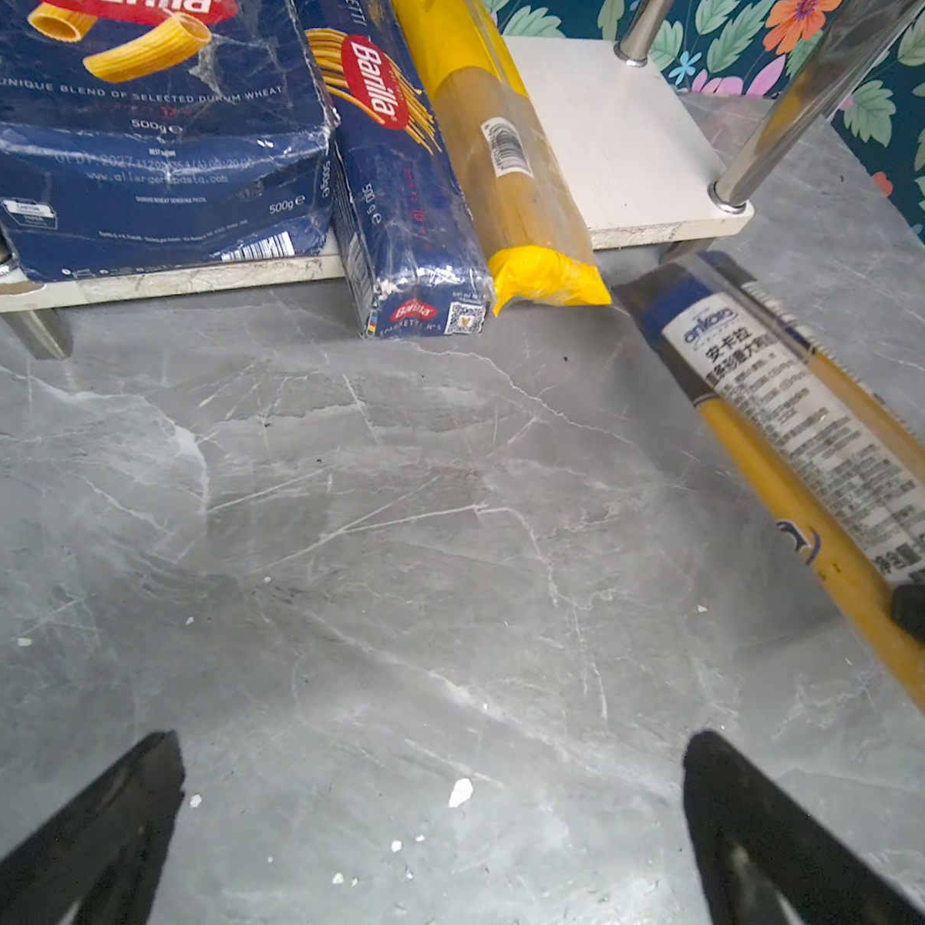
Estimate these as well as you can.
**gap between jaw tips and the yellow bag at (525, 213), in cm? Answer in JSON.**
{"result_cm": 25.1}

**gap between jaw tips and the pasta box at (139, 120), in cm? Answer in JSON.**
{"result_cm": 24.4}

